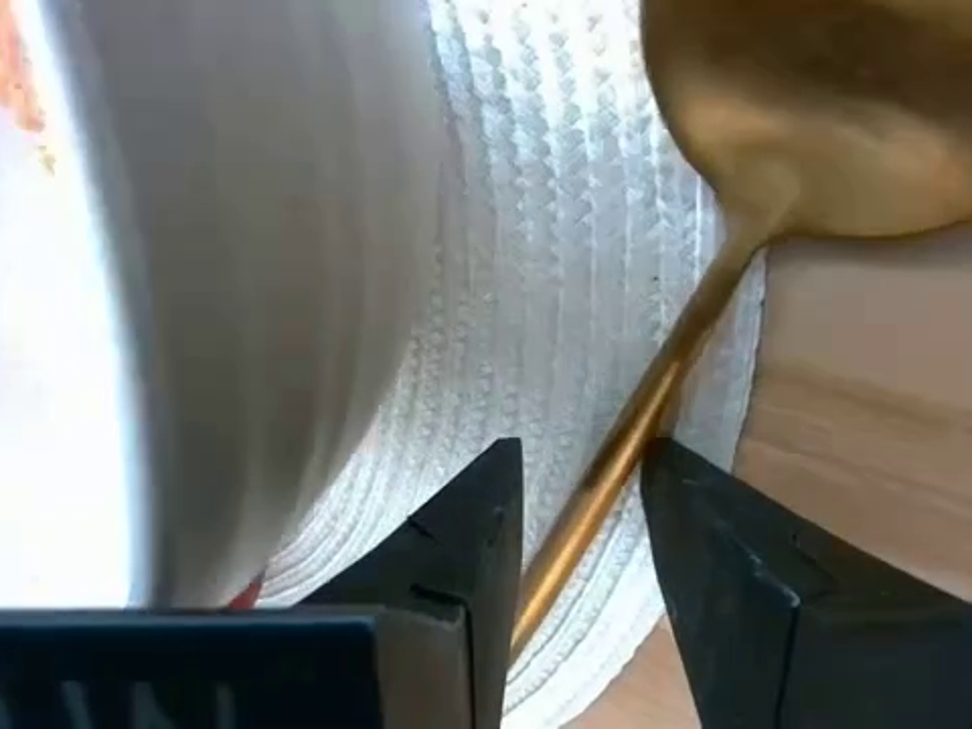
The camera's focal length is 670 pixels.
Left or right of the gripper: the gold spoon? Answer in a sentence.
Measured against the claw, the gold spoon lies right.

Seen from my wrist camera, is the gold spoon above or below my line, and how far in cm? Answer in a sentence.
In gripper coordinates, the vertical delta from the gripper's pointing axis to the gold spoon is 5.6 cm up.

